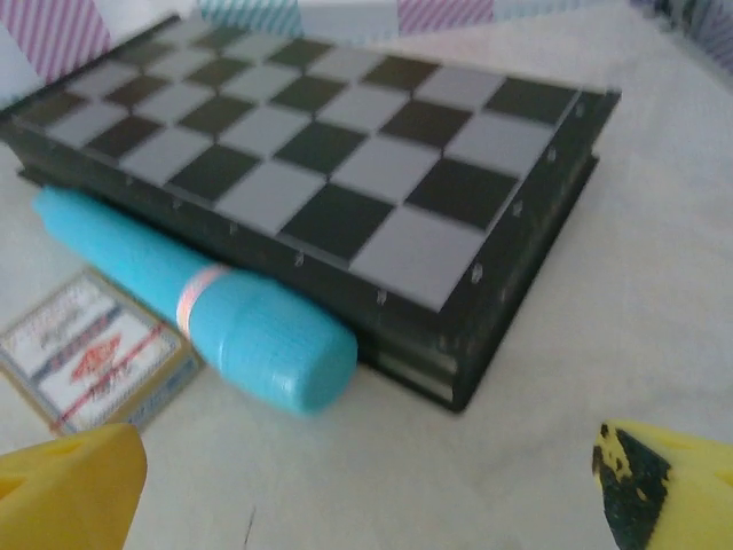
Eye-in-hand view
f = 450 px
The spot at (659, 362) lies at roughly 18.0 cm from the camera.
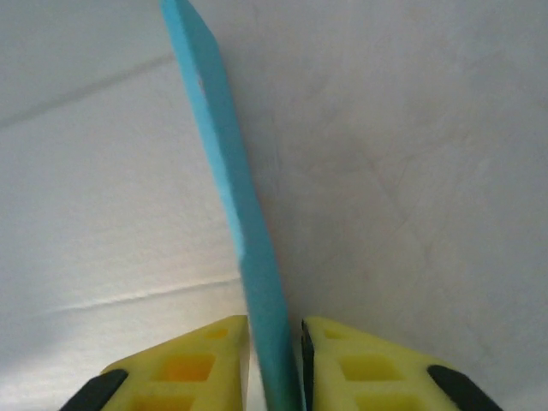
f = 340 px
The spot at (318, 202) lies at roughly 9.0 cm from the camera.
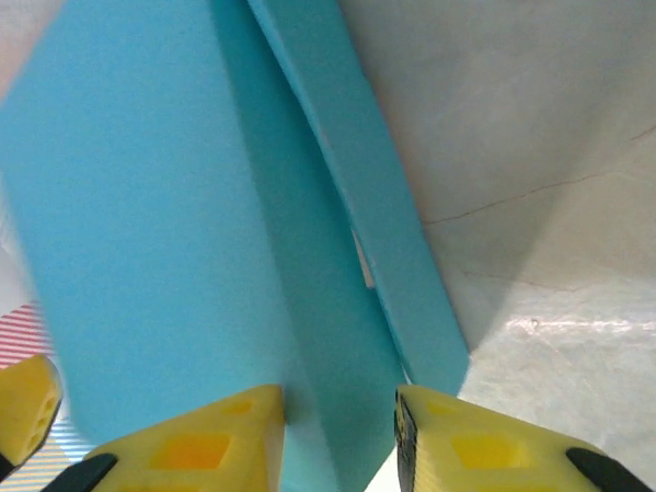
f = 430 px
The spot at (445, 399) lies at roughly 8.1 cm from the camera.
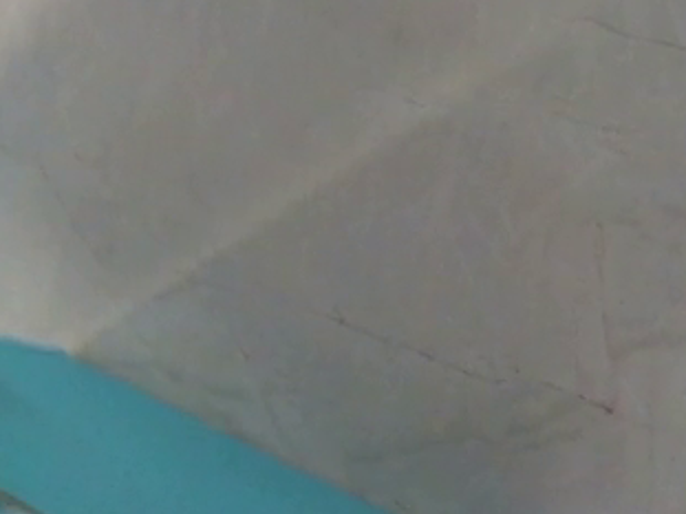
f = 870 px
The spot at (539, 512) lies at roughly 25.3 cm from the camera.
